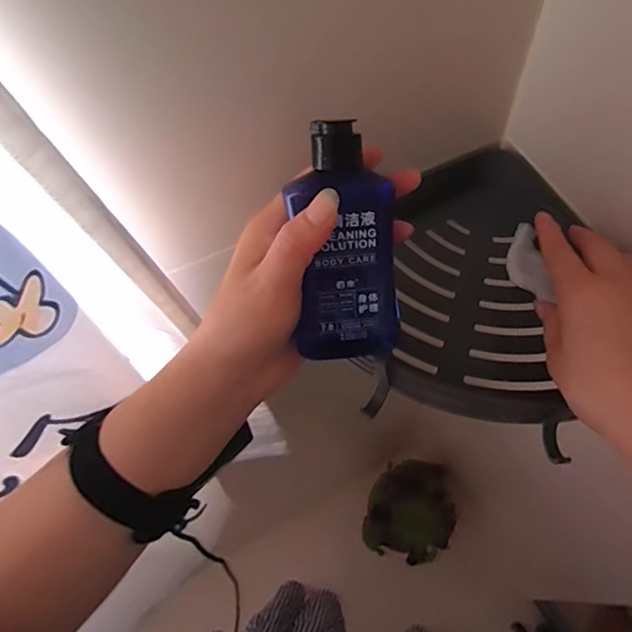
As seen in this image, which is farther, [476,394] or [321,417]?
[321,417]

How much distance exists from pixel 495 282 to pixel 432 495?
774mm

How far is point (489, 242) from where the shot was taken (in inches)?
16.40

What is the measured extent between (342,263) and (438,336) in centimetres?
15.6

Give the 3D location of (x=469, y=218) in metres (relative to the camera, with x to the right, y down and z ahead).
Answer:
(0.139, -0.088, 0.430)

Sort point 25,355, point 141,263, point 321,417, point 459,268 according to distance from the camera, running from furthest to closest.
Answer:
point 321,417, point 459,268, point 141,263, point 25,355

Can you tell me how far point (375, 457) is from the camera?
1.377 meters

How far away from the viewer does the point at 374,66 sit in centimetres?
60.0

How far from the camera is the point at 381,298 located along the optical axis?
27.4cm

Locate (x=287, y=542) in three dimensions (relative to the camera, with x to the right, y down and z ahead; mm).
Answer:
(-50, 541, 1400)

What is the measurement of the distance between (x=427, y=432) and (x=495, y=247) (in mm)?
973

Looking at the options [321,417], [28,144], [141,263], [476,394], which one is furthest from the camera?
[321,417]

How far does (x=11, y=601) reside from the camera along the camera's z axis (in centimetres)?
32.1

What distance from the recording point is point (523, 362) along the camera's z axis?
37.0 centimetres

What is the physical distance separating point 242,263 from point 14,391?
0.123 meters

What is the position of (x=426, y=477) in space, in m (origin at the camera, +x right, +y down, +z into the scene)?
(0.237, 0.316, 1.077)

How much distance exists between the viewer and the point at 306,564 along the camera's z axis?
4.519ft

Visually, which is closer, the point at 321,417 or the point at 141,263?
the point at 141,263

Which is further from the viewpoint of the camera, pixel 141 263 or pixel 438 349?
pixel 438 349

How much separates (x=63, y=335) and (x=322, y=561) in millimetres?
1257

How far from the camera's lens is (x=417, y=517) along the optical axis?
3.528 feet

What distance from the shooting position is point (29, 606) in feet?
1.078

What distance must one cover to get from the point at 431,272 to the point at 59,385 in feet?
0.861
